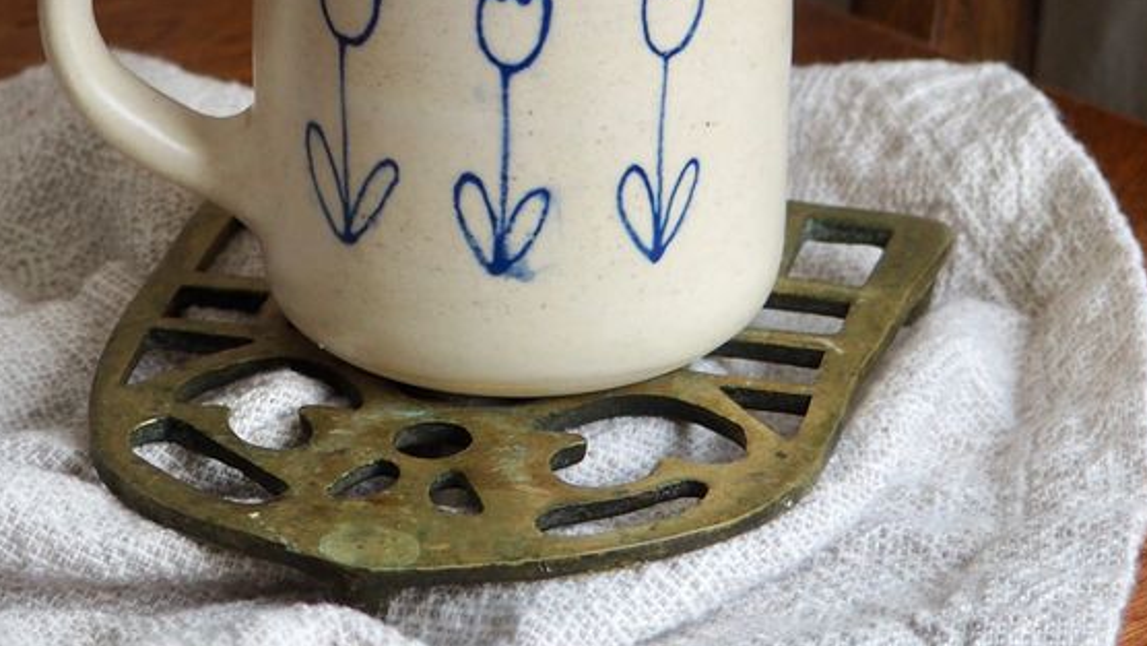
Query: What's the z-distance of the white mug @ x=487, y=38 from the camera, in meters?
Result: It's about 0.539 meters away.
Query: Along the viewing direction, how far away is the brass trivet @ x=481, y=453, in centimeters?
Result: Approximately 55.3 centimeters.
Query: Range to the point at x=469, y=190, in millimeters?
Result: Approximately 547 millimeters.
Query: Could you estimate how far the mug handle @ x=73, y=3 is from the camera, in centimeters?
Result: 58.2 centimeters or so.
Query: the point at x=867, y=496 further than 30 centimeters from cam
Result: yep
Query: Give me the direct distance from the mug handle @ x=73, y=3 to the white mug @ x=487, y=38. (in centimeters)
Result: I get 8.1 centimeters.
